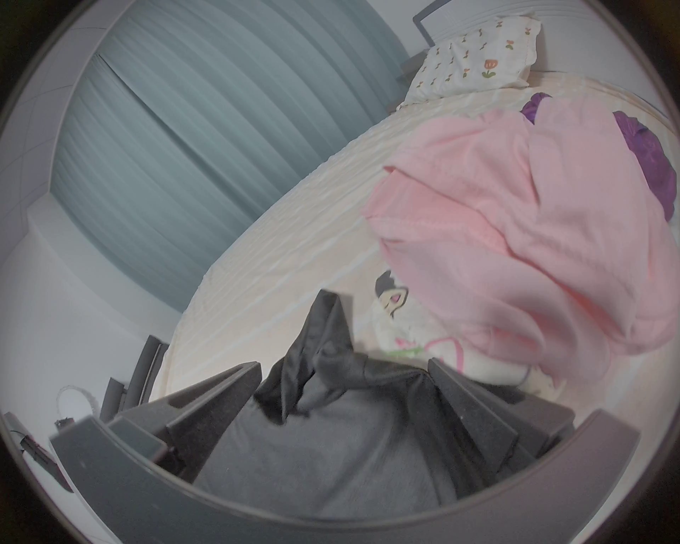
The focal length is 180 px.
Q: which is deeper point (419, 338) or point (343, 180)
Answer in a sentence.
A: Between point (419, 338) and point (343, 180), the more distant from the lens is point (343, 180).
Q: distance camera point (477, 170)
Tell me briefly.
A: The camera sees point (477, 170) at a depth of 0.073 meters.
Q: For this image, determine the depth of point (307, 366). Tell me briefly.
A: By my estimate, point (307, 366) is 0.146 meters from the camera.
